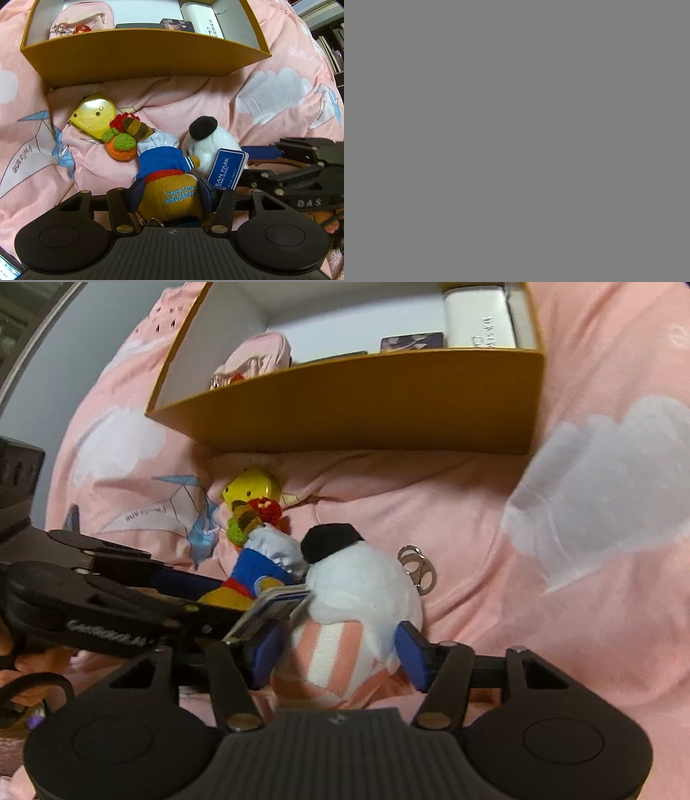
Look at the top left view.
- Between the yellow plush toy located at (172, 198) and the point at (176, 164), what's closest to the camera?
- the yellow plush toy located at (172, 198)
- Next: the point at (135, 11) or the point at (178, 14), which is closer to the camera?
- the point at (135, 11)
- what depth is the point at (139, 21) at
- 20.6 centimetres
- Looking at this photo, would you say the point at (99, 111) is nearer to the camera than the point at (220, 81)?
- yes
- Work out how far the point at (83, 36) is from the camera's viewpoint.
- 9.0 centimetres
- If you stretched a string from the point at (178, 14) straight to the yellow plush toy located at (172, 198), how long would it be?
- 31.2 centimetres
